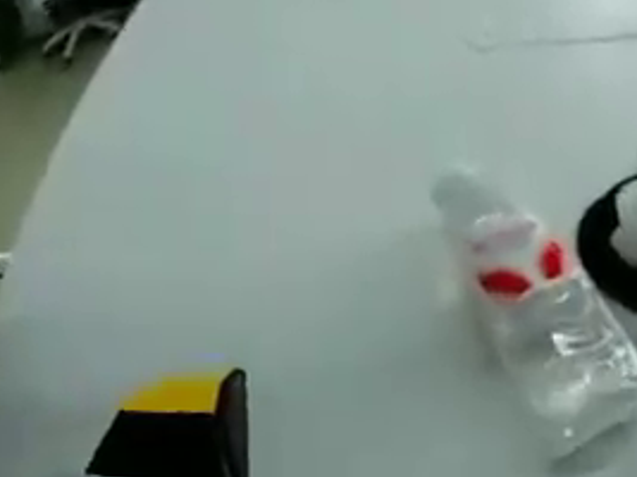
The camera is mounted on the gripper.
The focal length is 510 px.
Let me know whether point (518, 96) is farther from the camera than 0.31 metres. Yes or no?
yes

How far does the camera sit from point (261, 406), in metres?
0.262 metres

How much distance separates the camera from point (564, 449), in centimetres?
21.1 centimetres

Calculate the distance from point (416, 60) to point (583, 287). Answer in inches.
13.2 inches

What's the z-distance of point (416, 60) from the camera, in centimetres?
48.1 centimetres

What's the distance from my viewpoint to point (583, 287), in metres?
0.217 metres

